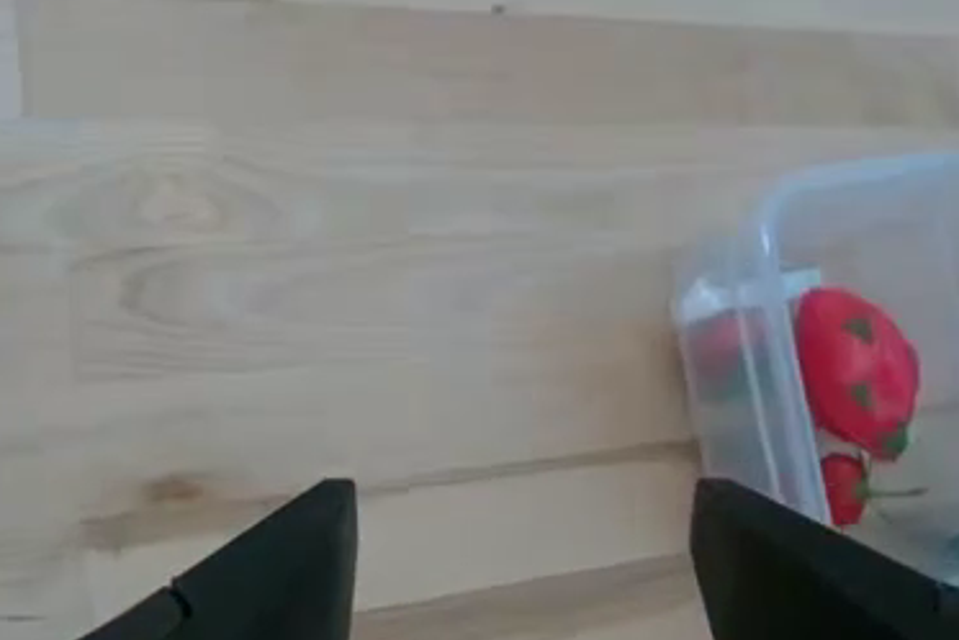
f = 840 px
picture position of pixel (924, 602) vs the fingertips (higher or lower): lower
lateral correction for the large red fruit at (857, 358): right
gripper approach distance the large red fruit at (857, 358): 22.3 centimeters
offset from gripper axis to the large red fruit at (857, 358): right 15.2 centimeters; down 5.2 centimeters
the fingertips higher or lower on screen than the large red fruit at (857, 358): lower
